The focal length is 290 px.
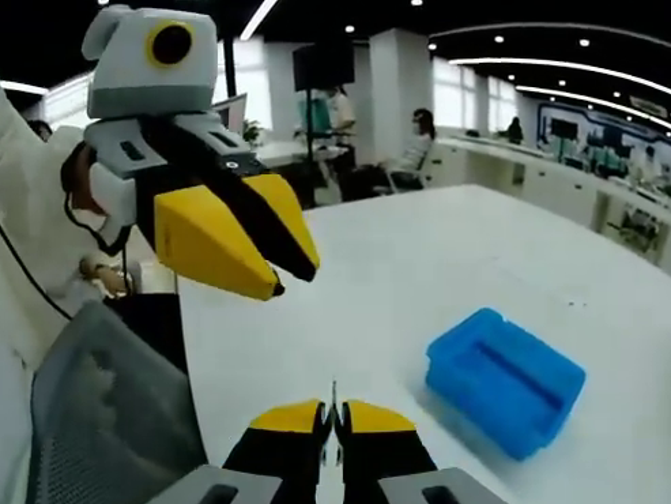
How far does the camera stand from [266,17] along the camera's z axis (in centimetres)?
301.0

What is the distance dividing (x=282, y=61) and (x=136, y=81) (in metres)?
4.862

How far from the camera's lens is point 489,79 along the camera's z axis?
15.441 ft

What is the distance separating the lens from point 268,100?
4.053 m

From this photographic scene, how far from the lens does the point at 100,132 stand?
0.092 metres

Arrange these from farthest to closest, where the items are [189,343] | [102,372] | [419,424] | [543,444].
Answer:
[189,343]
[419,424]
[102,372]
[543,444]

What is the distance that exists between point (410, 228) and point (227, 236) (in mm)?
652

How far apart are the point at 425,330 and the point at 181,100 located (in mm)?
375

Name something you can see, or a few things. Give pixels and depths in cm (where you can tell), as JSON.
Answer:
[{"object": "container", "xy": [504, 380], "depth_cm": 27.5}, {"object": "tweezers", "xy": [334, 392]}, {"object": "grey mesh chair", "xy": [110, 459]}]

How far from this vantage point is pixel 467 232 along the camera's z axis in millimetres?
669

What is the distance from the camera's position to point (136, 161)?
0.090 metres

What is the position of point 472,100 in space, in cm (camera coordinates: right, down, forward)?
(283.9, -314.9, 486.2)

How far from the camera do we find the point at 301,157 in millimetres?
2114

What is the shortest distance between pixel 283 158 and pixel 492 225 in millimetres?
1739

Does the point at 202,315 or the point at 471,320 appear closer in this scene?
the point at 471,320

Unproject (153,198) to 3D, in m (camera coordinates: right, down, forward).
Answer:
(-0.061, -0.019, 0.082)

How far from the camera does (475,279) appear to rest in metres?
0.477

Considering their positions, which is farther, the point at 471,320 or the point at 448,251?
the point at 448,251
